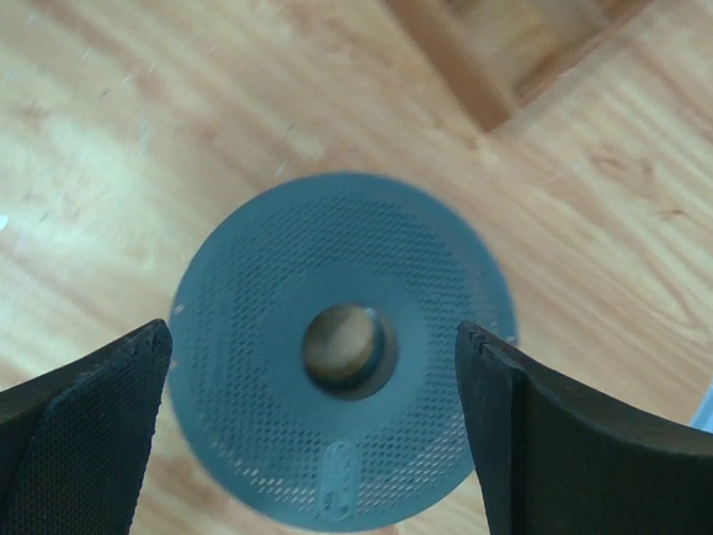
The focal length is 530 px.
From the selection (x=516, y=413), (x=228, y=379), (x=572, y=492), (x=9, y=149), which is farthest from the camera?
(x=9, y=149)

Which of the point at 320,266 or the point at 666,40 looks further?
the point at 666,40

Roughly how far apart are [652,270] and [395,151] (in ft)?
0.710

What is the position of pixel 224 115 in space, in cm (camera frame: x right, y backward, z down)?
(-8.8, -34.9, -10.1)

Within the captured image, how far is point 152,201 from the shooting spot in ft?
1.111

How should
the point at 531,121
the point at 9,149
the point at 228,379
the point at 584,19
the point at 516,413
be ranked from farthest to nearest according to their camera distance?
the point at 531,121 → the point at 584,19 → the point at 9,149 → the point at 228,379 → the point at 516,413

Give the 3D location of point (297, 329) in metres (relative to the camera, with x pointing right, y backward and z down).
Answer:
(-0.033, -0.290, 0.034)

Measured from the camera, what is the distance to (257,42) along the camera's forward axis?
35.4 cm

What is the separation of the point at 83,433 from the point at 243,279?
0.628 ft

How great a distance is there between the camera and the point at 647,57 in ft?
1.345

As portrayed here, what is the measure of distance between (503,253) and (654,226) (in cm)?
12.5

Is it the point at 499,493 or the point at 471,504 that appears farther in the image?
the point at 471,504

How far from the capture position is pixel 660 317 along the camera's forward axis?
1.340 ft

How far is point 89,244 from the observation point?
331 mm

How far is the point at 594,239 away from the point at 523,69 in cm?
13.5

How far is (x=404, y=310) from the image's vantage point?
0.301m

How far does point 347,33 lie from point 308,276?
0.602 ft

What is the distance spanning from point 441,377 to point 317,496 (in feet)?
0.311

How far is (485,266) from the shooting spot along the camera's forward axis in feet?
1.020

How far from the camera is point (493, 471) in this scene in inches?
4.67

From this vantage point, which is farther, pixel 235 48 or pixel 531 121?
pixel 531 121

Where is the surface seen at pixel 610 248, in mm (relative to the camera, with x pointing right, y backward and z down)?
(189, -401, -14)

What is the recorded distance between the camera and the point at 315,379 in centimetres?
31.9
